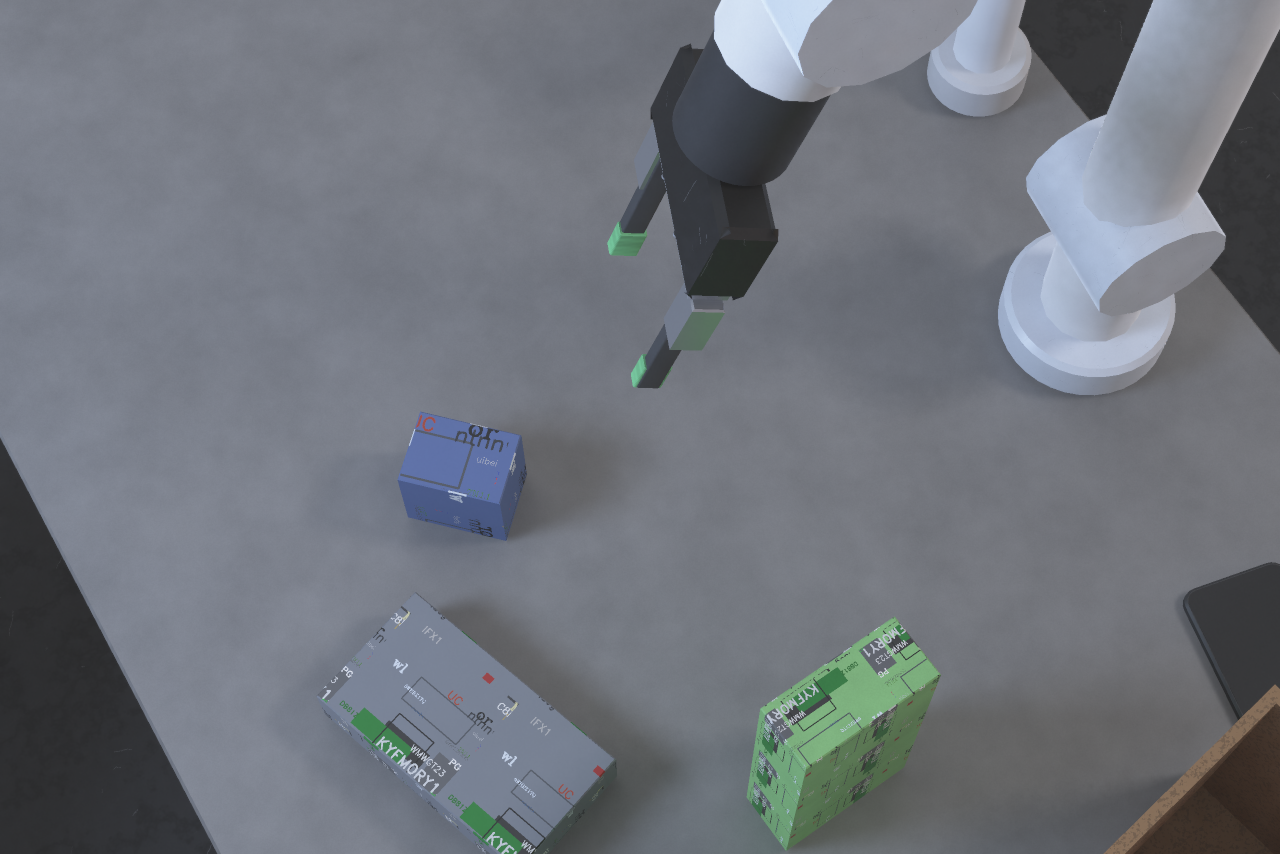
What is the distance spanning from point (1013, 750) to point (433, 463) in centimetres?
39.3

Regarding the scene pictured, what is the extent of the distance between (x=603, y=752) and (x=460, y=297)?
340 mm

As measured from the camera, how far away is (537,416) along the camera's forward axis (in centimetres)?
137.8

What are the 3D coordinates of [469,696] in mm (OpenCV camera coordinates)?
(-101, 160, 1260)

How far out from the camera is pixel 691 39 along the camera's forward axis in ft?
4.918

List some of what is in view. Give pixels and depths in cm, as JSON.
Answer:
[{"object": "box", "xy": [463, 476], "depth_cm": 129.3}]

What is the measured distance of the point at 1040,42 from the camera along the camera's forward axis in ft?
7.502

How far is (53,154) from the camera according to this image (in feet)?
4.799

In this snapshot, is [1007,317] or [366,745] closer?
[366,745]

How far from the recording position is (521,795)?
4.053ft

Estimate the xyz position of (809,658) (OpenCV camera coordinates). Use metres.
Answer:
(0.105, 0.143, 1.309)

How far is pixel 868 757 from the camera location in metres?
1.177

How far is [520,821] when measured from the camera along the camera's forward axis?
122.9 cm

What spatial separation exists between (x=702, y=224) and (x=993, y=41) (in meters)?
0.504

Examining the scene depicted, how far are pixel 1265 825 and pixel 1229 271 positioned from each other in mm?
1040

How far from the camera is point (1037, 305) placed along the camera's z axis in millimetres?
1370

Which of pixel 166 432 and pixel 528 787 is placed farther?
pixel 166 432

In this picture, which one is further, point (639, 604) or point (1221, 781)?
point (639, 604)
